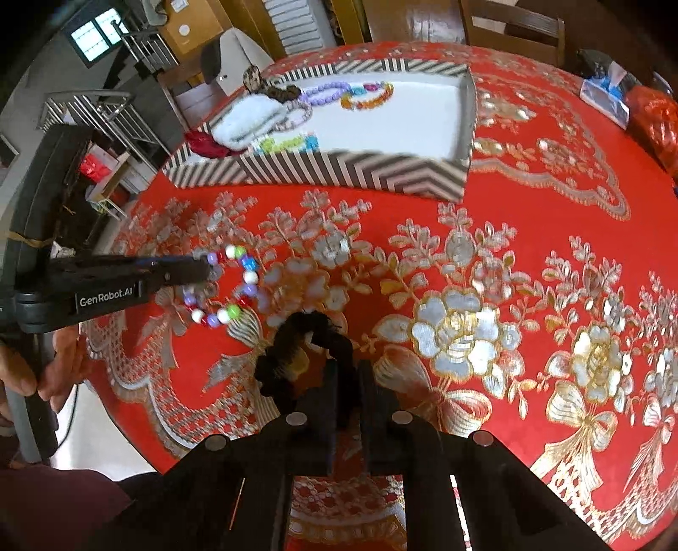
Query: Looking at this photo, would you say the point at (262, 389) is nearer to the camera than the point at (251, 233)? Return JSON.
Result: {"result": true}
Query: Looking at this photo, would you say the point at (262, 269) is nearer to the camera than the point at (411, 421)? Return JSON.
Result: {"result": false}
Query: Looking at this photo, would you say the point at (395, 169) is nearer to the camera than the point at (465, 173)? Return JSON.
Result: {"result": false}
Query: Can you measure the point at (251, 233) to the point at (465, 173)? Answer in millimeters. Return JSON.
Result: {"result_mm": 160}
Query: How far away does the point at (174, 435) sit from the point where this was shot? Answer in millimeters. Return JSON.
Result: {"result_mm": 145}
